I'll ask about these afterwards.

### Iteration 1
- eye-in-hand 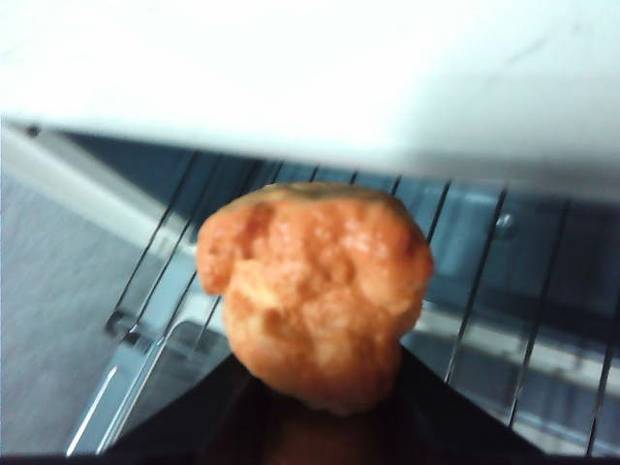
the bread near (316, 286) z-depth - 7.9 cm

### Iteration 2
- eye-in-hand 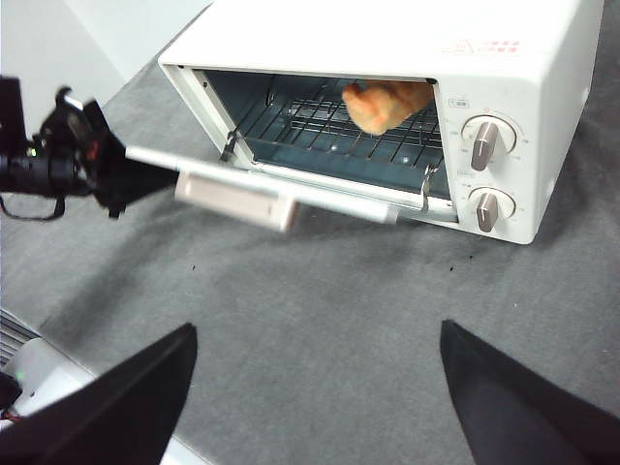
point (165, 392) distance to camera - 10.1 cm
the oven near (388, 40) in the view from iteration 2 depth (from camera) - 32.3 cm

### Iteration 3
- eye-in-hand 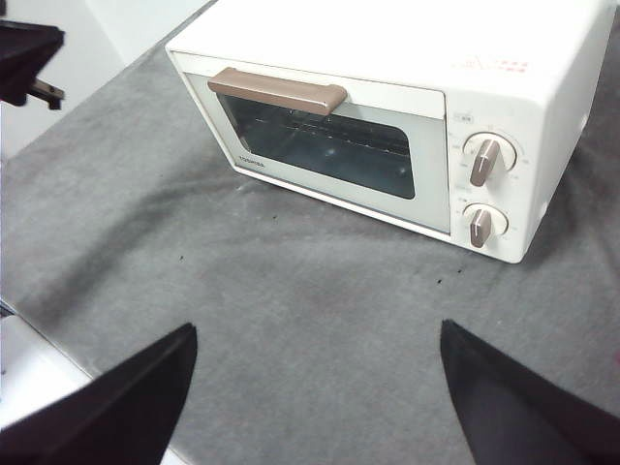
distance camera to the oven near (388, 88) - 31.6 cm
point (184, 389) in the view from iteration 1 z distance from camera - 28.5 cm
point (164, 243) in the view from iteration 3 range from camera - 55.3 cm

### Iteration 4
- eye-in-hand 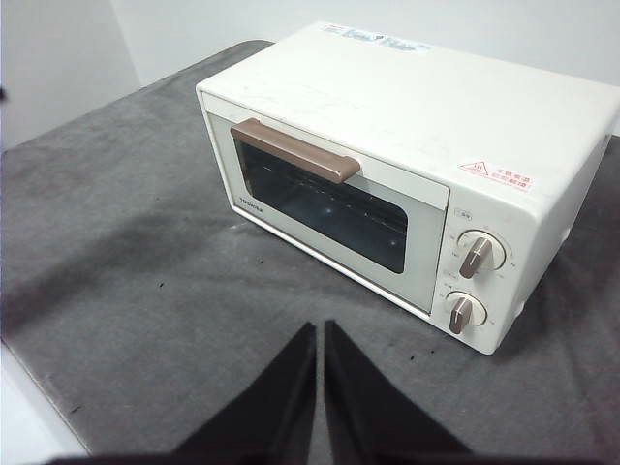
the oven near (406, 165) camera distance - 33.2 cm
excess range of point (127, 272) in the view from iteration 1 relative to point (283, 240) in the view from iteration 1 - 28.3 cm
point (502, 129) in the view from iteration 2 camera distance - 29.2 cm
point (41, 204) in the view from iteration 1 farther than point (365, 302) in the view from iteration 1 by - 39.1 cm
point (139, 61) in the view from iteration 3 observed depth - 90.4 cm
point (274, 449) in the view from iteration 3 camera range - 36.7 cm
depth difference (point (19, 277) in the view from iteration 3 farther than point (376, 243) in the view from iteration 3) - 11.0 cm
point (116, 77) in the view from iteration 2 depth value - 160.5 cm
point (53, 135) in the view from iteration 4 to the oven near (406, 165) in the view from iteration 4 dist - 73.8 cm
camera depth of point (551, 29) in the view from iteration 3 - 29.5 cm
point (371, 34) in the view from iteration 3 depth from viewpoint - 34.8 cm
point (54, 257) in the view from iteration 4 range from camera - 57.5 cm
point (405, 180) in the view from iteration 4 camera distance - 34.1 cm
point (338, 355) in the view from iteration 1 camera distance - 7.7 cm
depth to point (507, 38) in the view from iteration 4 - 69.5 cm
